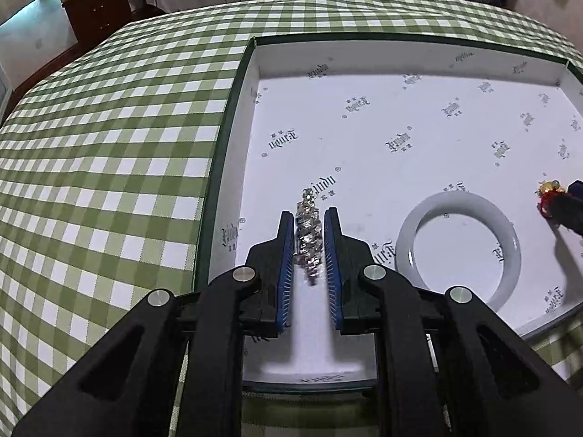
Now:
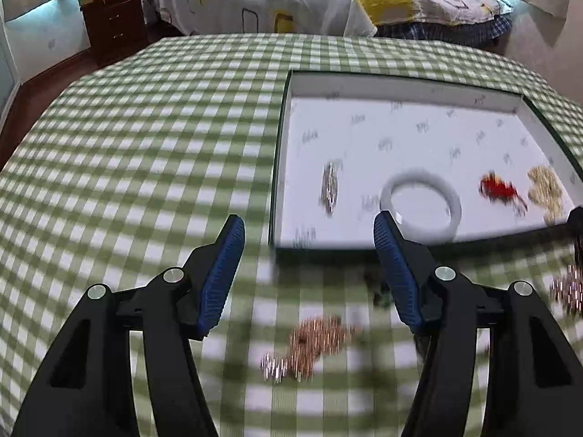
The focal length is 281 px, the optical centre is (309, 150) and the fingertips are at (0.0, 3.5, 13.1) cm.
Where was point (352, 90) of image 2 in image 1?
[347, 61]
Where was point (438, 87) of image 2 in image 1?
[464, 50]
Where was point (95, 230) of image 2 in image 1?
[35, 255]
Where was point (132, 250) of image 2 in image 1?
[66, 281]
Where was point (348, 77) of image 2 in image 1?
[340, 40]
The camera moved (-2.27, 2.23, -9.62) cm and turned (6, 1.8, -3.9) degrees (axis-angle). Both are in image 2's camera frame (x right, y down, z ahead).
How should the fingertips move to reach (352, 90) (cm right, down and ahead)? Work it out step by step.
In image 1: (347, 61)
Lens distortion: small
Without the rotation = (347, 61) rotated by (-6, -1.8, 3.9) degrees = (342, 95)
Disparity in x = 342 - 352 = -10 px
Pixels from centre = 342 - 309 = 33 px
Depth = (focal length · move right - pixels from centre · move ahead) / disparity = (281 · (-2.27) - 33 · (-9.62)) / (-10) = (-637.87 - (-317.46)) / (-10) = -320.41 / (-10) = 32.0 cm
Right of the camera = (x - centre x) · depth / focal length = (352 - 309) · 32.0 / 281 = 4.9 cm
Down from the camera = (y - centre y) · depth / focal length = (90 - 150) · 32.0 / 281 = -6.8 cm
From the fingertips = (right, down, depth) - fingertips = (4.9, -6.8, 32.0) - (0.0, 3.5, 13.1) = (4.9, -10.3, 18.9) cm
Is that point where the fingertips would close? no
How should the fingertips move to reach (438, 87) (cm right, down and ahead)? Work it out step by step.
In image 1: (464, 50)
Lens distortion: too large to triangulate
Estimated depth ≈ 31.3 cm
Right of the camera ≈ 15.8 cm
Down from the camera ≈ -7.7 cm
From the fingertips = (right, down, depth) - fingertips = (15.8, -7.7, 31.3) - (0.0, 3.5, 13.1) = (15.8, -11.2, 18.2) cm
Is that point where the fingertips would close? no
